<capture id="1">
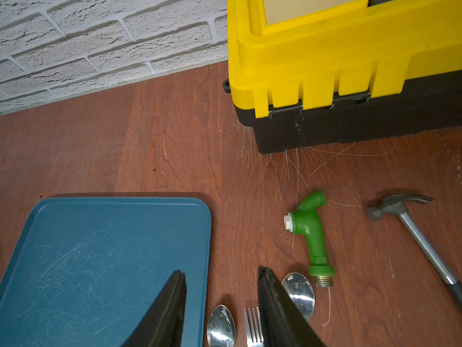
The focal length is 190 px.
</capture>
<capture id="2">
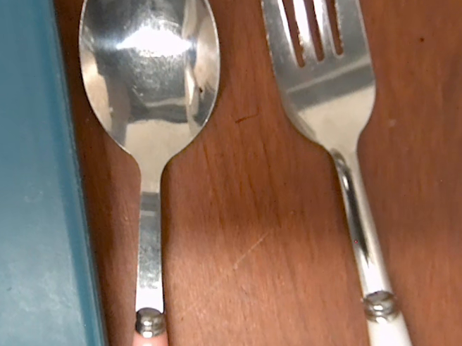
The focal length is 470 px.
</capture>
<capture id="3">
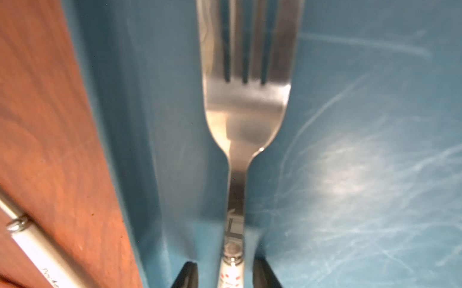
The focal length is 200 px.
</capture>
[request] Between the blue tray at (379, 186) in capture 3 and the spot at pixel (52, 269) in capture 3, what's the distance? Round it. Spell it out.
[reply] Sixteen centimetres
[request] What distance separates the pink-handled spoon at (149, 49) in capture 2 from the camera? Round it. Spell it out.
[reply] Eleven centimetres
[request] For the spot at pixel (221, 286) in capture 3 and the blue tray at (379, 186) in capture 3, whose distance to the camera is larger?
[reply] The spot at pixel (221, 286) in capture 3
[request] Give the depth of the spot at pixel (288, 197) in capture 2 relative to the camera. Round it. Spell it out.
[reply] Thirteen centimetres
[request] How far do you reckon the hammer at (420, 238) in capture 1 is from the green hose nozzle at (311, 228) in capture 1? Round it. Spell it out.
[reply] Eleven centimetres
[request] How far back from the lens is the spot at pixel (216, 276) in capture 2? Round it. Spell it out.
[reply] Thirteen centimetres
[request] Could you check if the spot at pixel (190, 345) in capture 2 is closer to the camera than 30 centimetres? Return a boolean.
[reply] True
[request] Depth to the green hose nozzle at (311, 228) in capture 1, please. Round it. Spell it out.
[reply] Twenty-three centimetres
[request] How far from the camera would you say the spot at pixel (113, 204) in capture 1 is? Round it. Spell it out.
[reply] Thirty-four centimetres
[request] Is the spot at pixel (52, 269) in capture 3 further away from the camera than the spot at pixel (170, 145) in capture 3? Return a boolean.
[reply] True
